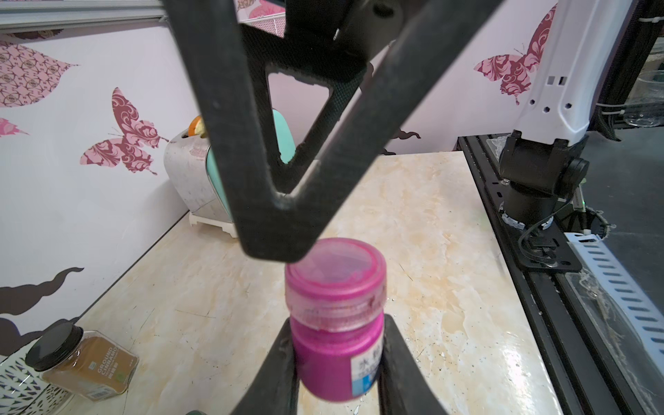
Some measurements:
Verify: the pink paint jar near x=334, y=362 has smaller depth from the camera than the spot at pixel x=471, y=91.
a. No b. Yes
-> b.
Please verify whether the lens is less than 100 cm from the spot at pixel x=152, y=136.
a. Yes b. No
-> a.
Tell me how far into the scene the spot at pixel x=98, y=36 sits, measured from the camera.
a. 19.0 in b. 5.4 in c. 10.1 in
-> a.
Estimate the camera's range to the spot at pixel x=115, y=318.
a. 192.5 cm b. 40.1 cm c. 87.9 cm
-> b.
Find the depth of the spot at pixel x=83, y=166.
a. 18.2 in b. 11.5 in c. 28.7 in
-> a.
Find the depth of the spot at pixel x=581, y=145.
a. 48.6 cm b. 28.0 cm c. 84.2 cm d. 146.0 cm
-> b.
